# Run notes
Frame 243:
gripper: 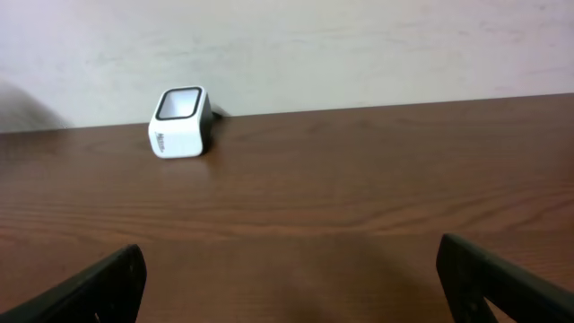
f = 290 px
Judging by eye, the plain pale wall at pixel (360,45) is 53cm from the camera.
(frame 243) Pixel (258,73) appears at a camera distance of 57cm.
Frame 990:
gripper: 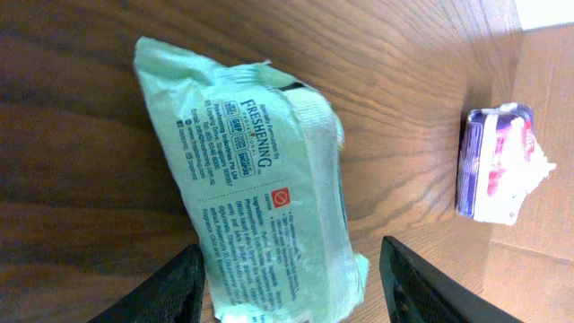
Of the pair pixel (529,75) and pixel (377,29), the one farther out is pixel (529,75).
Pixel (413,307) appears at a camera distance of 8cm.
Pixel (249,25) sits 11cm from the camera.
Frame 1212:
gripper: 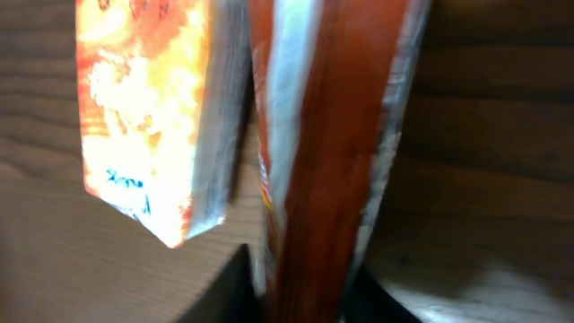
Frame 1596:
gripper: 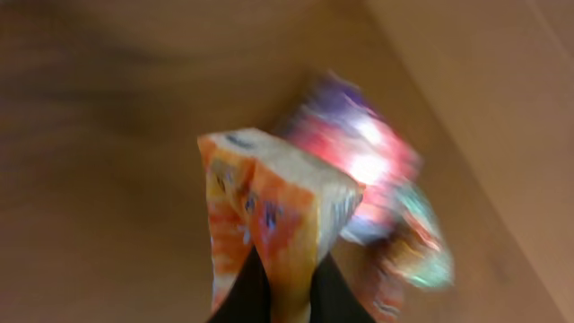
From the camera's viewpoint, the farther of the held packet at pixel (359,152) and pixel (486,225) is pixel (486,225).
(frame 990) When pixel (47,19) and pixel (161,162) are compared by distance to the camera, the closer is pixel (47,19).
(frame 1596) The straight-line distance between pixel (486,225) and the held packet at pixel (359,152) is 32cm.
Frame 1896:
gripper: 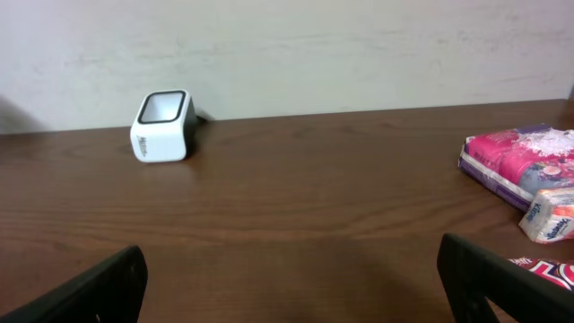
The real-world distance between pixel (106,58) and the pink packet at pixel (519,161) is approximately 68cm.
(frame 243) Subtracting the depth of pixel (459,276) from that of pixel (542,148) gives 33cm.
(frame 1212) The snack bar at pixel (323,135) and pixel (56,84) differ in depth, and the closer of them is the snack bar at pixel (323,135).
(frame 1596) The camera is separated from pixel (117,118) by 25cm.
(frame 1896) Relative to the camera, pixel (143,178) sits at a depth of 45cm.
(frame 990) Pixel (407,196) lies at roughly 24cm from the camera.
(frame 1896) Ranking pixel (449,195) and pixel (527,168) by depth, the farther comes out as pixel (449,195).
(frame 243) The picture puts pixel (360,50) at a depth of 53cm.
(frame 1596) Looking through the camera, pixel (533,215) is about 46cm away.
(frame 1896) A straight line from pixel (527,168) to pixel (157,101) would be 53cm long.
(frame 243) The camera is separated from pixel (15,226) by 39cm.
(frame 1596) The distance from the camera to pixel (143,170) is 25cm.
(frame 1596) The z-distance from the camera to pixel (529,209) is 46cm.
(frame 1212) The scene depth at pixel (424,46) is 7cm.
